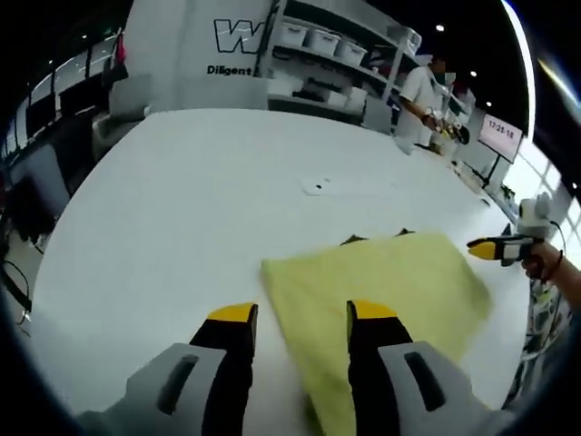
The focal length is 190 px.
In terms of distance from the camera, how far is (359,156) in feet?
1.701

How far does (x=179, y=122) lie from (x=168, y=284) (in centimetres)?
55.0

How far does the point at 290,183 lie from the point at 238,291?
0.204 meters

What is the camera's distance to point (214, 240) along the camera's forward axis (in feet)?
0.668

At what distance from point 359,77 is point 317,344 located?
10.375 feet

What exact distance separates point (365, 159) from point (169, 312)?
1.843 feet

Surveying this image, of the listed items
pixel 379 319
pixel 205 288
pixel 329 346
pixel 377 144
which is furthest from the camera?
pixel 377 144

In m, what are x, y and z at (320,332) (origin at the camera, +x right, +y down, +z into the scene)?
(0.023, 0.100, 0.147)

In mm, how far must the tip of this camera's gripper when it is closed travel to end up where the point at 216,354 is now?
74

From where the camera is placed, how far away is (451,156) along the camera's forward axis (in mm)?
1496

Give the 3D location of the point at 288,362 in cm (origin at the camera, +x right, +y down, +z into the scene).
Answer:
(-0.5, 11.9, 12.7)

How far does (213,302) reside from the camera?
5.98 inches

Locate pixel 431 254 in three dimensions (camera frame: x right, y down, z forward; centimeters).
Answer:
(22.7, 6.1, 25.8)

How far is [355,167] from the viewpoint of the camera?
1.470ft

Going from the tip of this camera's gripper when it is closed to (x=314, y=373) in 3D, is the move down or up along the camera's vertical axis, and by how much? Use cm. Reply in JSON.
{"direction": "down", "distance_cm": 7.4}

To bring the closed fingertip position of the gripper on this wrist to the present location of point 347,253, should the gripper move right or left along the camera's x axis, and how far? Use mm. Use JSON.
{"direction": "right", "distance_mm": 66}

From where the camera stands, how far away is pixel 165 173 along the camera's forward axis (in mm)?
273

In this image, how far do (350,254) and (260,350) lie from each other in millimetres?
149

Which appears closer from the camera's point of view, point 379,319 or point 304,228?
point 379,319

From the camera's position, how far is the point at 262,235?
225mm

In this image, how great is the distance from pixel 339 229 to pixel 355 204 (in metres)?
0.080

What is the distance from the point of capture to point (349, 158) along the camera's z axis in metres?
0.486

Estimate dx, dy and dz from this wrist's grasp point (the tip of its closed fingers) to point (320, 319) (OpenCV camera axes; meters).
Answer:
(0.026, 0.041, 0.032)

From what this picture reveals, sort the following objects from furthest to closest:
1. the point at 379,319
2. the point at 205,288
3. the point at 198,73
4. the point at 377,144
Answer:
the point at 198,73 → the point at 377,144 → the point at 205,288 → the point at 379,319

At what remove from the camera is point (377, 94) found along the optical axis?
2.392 m

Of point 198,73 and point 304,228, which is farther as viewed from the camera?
point 198,73

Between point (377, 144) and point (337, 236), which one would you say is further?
point (377, 144)
